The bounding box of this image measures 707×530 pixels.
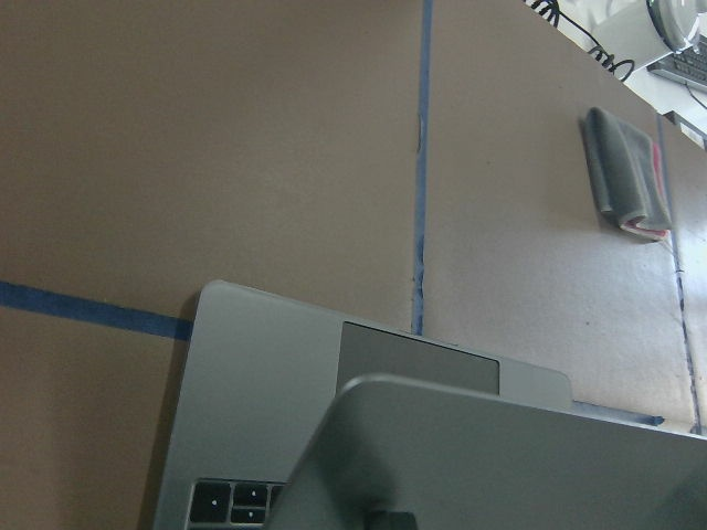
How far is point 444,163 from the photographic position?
40.3 cm

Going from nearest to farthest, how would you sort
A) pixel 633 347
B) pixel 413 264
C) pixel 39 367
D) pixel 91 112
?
pixel 39 367
pixel 91 112
pixel 413 264
pixel 633 347

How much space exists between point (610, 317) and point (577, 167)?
15.5 cm

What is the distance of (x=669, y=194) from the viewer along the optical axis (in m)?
0.646

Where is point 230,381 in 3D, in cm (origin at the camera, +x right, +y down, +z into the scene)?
(-6.1, 5.6, 25.5)

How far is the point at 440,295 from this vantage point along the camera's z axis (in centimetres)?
36.6

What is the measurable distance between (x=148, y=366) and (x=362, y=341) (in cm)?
12.1

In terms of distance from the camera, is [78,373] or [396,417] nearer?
[396,417]

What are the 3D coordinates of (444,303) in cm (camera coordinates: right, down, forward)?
(6.5, 2.5, 36.7)

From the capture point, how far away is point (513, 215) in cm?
44.0

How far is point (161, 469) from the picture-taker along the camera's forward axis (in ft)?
0.768

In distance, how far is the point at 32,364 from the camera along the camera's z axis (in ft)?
0.708

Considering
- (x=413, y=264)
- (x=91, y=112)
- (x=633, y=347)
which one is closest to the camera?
(x=91, y=112)

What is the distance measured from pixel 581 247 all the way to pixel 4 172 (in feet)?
1.503

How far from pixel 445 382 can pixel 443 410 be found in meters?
0.192

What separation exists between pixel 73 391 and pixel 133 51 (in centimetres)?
17.7

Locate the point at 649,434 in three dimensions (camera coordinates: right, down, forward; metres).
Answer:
(0.113, 0.064, 0.196)

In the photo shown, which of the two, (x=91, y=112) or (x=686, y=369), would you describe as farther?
(x=686, y=369)

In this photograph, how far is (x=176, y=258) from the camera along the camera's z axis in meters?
0.261

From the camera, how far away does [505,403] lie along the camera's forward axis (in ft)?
0.528

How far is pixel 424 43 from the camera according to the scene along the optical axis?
423mm

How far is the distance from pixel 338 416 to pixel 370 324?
0.555 ft

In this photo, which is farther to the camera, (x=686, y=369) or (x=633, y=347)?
(x=686, y=369)
